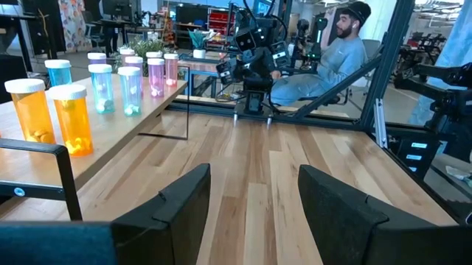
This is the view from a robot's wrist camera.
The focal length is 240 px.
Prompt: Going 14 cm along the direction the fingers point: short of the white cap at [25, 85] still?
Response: Nope

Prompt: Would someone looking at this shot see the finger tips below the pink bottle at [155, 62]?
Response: Yep

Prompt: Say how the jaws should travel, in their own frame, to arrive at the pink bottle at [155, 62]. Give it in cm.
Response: left 15; up 3; forward 31

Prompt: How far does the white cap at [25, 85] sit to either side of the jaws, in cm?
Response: left 19

